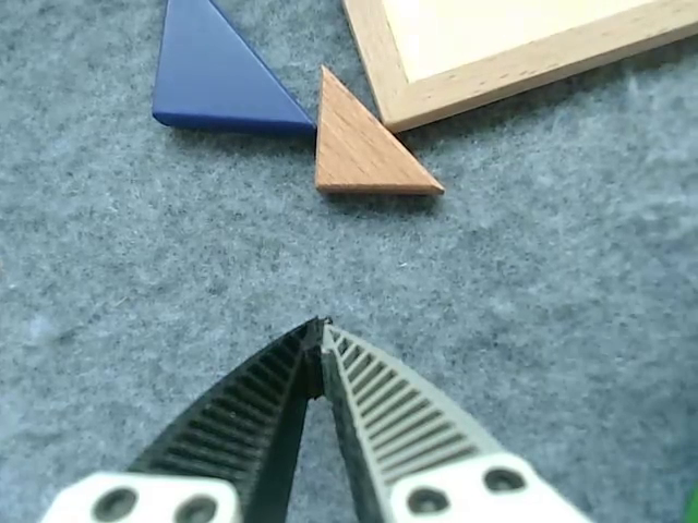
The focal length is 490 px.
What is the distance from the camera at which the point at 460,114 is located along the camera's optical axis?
0.137 meters

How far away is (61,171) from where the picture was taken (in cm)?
15.1

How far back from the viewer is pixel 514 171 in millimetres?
133

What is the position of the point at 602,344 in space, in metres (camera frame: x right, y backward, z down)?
(0.065, -0.126, 0.021)

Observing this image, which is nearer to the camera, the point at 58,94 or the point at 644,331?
the point at 644,331

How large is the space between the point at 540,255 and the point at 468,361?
3.4 centimetres

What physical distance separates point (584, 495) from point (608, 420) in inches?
0.78

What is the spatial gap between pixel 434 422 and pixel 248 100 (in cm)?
9.7

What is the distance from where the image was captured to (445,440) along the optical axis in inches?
3.30

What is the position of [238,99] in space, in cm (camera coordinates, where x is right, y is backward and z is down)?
(-3.0, -13.5, -4.5)

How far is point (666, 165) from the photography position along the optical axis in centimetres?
12.8

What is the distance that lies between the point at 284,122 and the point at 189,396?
8.1 cm

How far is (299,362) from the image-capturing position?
0.114 m

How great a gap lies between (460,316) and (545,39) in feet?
0.244

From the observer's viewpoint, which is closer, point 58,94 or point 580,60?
point 580,60

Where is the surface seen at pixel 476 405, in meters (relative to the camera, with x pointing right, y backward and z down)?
(0.033, -0.129, 0.037)

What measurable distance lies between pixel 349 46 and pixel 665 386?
12.4 cm

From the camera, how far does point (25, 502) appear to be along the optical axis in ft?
0.471

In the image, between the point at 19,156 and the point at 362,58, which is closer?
the point at 362,58

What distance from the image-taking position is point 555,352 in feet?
0.418

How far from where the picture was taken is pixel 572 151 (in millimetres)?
132
